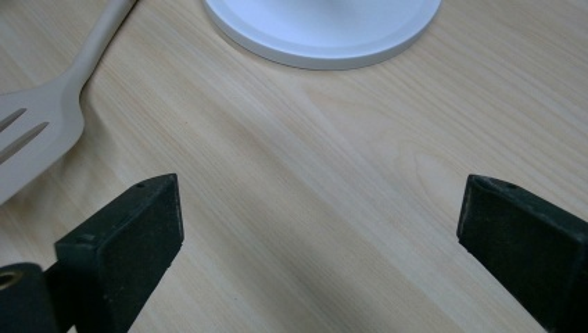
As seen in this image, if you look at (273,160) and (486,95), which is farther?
(486,95)

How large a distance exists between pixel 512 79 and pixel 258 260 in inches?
9.12

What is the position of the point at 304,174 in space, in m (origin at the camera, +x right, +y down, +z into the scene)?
(0.007, 0.005, 0.194)

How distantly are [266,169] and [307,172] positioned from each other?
26 mm

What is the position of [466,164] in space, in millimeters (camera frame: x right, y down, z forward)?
(117, -1, 203)

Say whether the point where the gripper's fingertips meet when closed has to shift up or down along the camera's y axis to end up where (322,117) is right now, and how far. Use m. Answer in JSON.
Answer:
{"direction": "up", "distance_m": 0.041}

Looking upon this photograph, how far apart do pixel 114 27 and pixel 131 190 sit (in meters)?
0.206

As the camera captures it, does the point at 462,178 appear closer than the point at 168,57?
Yes

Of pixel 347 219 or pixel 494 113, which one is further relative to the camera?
pixel 494 113

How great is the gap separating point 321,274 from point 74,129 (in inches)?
6.61

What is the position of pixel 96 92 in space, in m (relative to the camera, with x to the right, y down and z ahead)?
(-0.138, -0.052, 0.210)

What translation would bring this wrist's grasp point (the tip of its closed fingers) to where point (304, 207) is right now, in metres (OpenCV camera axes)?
(-0.002, 0.019, 0.074)

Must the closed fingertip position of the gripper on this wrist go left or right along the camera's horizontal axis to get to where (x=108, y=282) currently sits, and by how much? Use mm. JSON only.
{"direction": "left", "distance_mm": 46}

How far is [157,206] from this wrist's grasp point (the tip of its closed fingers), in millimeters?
56

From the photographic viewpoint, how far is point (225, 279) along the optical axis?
16.9cm

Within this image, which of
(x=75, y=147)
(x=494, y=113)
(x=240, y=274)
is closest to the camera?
(x=240, y=274)

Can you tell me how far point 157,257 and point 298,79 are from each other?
6.78 inches

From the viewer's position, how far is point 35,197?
18.1cm

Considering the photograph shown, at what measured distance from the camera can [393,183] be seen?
195 mm

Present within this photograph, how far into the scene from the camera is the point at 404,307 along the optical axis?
16.8cm

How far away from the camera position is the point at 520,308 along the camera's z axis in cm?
17.2

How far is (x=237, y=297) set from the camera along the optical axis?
16.6 cm

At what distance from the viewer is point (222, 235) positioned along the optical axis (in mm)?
178

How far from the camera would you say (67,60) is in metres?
0.219

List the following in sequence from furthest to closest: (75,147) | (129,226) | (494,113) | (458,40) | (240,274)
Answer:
1. (458,40)
2. (494,113)
3. (75,147)
4. (240,274)
5. (129,226)

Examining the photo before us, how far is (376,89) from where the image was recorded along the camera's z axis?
0.221 metres

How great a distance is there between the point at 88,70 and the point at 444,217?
0.862 ft
